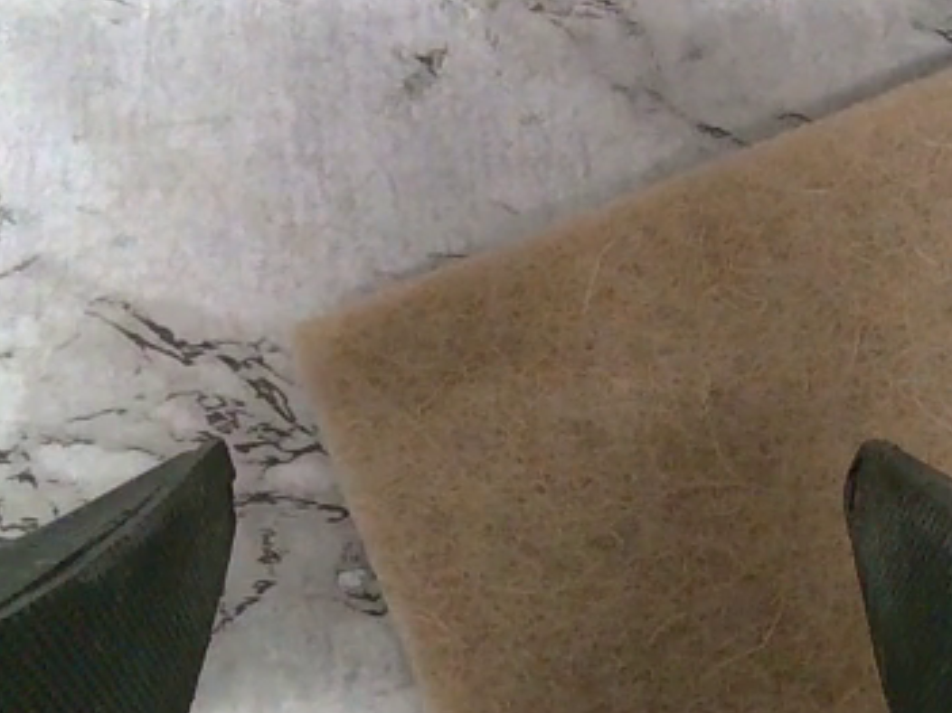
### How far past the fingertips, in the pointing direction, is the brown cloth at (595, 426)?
22 millimeters

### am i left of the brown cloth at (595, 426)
Yes

